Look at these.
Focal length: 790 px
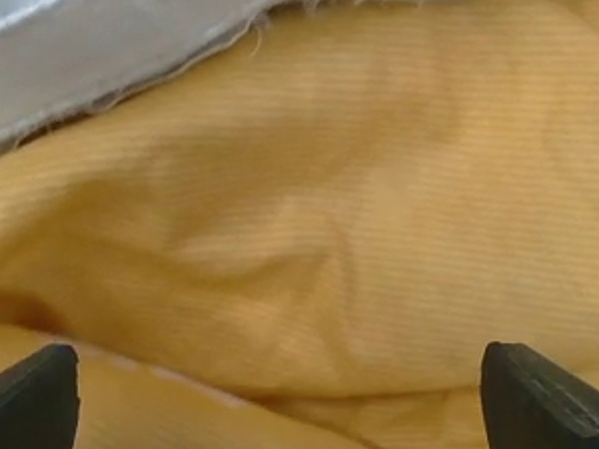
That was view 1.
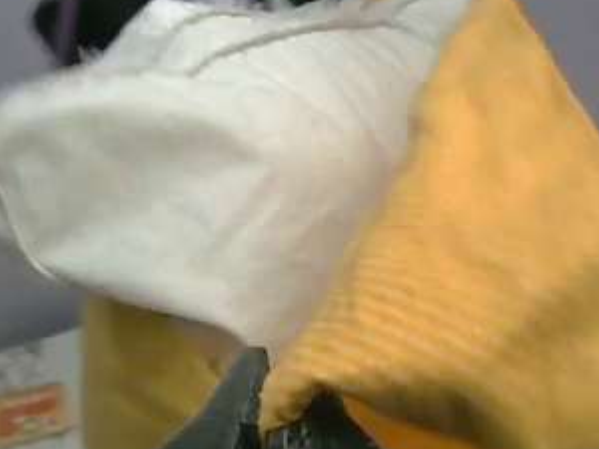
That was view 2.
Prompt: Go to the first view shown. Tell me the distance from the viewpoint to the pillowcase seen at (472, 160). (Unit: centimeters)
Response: about 21.0 cm

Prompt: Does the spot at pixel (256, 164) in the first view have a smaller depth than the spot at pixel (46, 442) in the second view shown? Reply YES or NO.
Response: YES

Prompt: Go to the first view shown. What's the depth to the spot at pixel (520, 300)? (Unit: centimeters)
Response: about 20.4 cm

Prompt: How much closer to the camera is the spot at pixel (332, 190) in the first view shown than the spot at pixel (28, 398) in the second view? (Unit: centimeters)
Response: 75.7 cm

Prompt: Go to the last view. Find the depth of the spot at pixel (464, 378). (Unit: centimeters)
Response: about 12.9 cm

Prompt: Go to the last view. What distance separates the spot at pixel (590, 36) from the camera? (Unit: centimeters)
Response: about 69.4 cm

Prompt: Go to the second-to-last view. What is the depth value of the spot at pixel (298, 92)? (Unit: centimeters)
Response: about 18.9 cm

